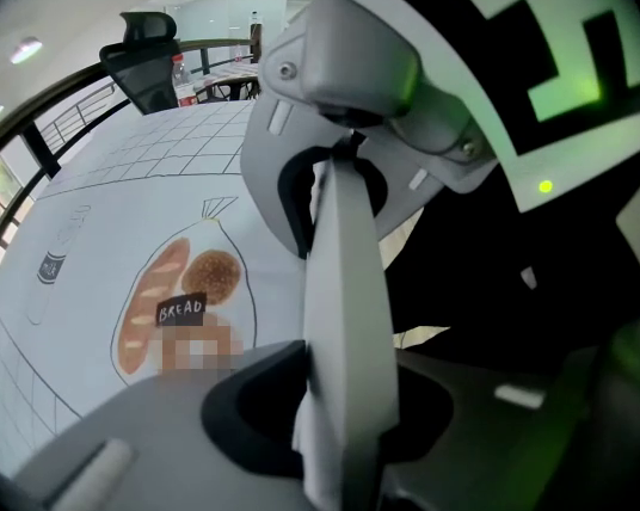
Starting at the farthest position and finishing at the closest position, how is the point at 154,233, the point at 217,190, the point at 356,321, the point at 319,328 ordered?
the point at 217,190, the point at 154,233, the point at 319,328, the point at 356,321

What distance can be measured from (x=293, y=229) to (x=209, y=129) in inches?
13.27

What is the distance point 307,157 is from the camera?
71 mm

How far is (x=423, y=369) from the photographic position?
0.198ft

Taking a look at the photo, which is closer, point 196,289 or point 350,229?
point 350,229

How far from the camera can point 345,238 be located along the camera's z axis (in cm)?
8.1

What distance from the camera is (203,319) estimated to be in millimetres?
118

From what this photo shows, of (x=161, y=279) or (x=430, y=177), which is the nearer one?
(x=430, y=177)

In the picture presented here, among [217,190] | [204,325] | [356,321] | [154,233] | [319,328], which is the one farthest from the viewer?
[217,190]

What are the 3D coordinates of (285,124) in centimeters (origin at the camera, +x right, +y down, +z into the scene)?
(-1.3, -5.0, 5.9)

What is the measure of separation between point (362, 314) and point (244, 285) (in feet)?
0.34

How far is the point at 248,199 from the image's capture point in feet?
0.60

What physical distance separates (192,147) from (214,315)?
281 millimetres

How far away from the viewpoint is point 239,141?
24.7cm

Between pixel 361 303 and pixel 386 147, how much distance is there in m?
0.06

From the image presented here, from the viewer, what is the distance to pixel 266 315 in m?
0.13

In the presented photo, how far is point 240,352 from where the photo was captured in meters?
0.11

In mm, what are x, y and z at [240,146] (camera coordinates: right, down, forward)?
(-123, -169, 239)

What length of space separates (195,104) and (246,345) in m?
0.69

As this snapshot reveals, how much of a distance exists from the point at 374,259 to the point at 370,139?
0.168 feet

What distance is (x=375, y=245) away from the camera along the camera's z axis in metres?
0.08

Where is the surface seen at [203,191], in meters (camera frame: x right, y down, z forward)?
(-0.136, -0.075, 0.182)
